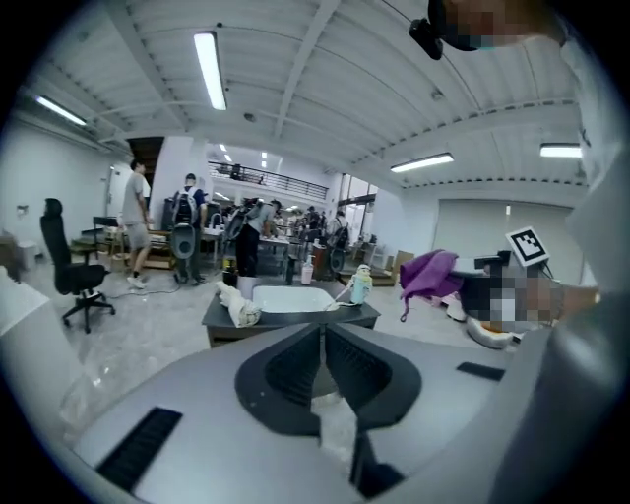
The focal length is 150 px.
Query: is the surface at (399, 157) nearer to camera compared to the surface at (410, 177)
(A) No
(B) Yes
Result: B
Query: Please estimate how far the surface at (306, 298) lies from the surface at (262, 267).
(A) 269cm
(B) 153cm
(C) 87cm
Result: A
Query: Estimate the distance between the camera and the surface at (404, 148).
(A) 117cm
(B) 206cm
(C) 637cm
(D) 362cm
Result: B
Query: what's the real distance the surface at (366, 158) to the surface at (410, 177)
(A) 136cm
(B) 197cm
Result: A
